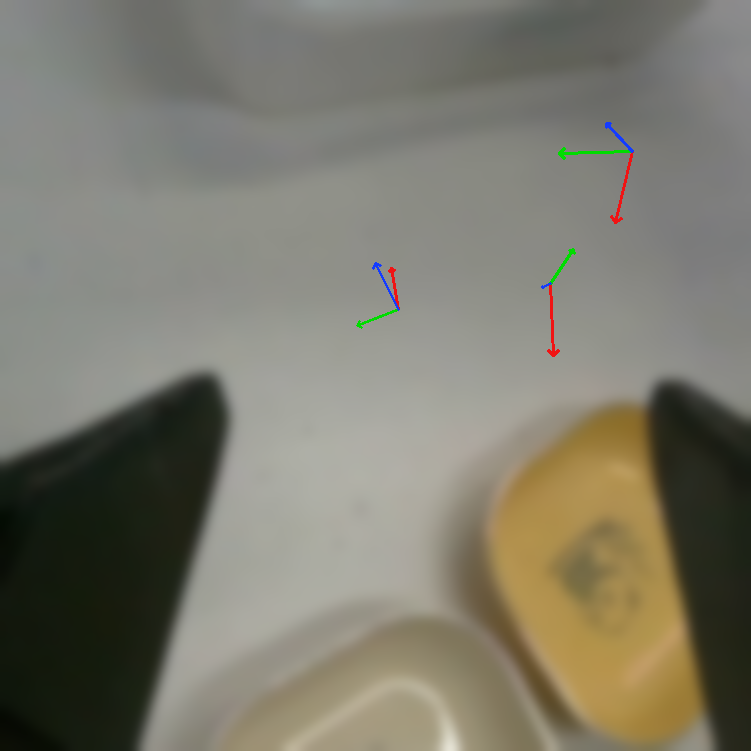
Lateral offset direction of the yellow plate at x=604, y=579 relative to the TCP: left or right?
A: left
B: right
B

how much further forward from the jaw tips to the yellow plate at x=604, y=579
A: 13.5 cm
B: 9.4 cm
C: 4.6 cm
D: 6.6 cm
D

